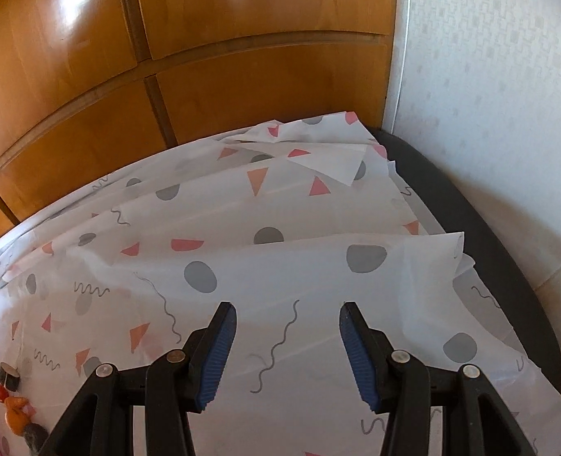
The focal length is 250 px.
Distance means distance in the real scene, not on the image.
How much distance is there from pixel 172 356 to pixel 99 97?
359 mm

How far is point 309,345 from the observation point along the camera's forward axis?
0.183m

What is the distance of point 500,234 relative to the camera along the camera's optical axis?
252mm

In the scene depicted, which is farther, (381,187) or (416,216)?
(381,187)

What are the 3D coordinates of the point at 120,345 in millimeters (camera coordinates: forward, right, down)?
(189, -157, 112)

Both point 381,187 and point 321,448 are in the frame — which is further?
point 381,187

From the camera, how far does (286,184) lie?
284mm

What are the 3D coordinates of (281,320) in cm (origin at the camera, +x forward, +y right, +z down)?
(19.6, 0.0, 7.5)

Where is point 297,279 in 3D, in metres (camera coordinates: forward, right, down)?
(0.190, 0.013, 0.040)

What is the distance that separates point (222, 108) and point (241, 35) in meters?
0.116

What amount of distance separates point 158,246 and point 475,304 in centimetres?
34.2

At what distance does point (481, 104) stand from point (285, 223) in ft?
1.020

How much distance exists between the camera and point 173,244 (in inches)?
10.03

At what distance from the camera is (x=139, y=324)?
204mm

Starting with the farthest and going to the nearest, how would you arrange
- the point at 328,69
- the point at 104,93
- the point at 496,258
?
the point at 328,69 > the point at 104,93 > the point at 496,258

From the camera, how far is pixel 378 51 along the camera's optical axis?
326mm

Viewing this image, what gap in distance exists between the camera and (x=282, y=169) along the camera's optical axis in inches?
11.20

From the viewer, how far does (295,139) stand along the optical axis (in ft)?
1.038

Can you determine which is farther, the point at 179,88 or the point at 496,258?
the point at 179,88

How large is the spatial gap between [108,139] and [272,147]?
0.821 feet

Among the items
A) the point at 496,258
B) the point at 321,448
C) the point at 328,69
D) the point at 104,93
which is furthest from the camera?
the point at 328,69

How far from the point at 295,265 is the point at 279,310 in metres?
0.042

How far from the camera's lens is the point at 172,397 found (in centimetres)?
5.4
